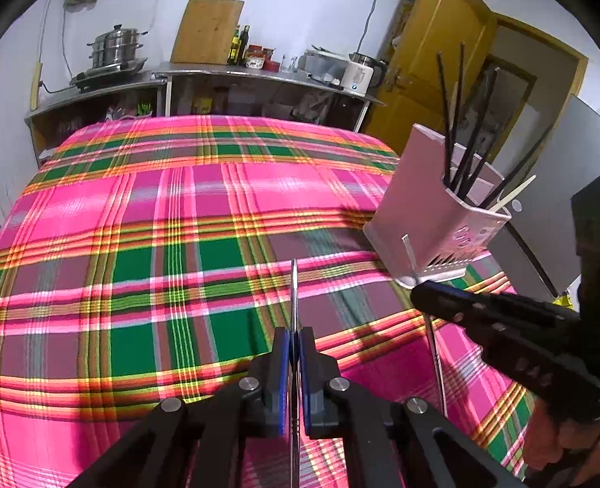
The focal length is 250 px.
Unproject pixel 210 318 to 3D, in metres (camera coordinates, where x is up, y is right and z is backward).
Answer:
(-0.053, -0.065, -0.168)

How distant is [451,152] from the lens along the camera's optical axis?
0.16 m

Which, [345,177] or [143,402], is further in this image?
[345,177]

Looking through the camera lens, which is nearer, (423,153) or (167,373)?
(167,373)

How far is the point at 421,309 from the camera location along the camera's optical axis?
0.15 metres

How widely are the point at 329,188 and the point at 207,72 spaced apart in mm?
944

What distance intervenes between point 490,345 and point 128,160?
0.42 metres

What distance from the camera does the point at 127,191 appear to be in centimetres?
23.5

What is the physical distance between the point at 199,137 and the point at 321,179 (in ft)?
0.70

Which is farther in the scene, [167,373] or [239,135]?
[239,135]

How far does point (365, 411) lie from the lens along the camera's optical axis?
2.40 inches

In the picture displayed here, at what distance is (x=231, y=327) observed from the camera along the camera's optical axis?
6.63 inches

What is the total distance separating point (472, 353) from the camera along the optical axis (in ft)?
0.68

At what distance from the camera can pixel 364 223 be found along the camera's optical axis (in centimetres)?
30.3

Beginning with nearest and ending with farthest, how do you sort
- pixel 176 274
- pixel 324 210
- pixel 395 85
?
pixel 176 274
pixel 324 210
pixel 395 85

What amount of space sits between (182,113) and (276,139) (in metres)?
1.11

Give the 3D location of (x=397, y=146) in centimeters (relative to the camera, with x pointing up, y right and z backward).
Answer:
(71.0, 69.5, -160.6)

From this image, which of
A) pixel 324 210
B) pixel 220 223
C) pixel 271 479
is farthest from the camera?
pixel 324 210

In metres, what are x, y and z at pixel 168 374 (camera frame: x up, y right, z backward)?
(-0.083, -0.086, -0.131)

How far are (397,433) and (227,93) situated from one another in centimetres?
155.3

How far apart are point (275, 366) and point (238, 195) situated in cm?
22.1

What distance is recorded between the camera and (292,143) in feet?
1.40

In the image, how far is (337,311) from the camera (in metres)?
0.20
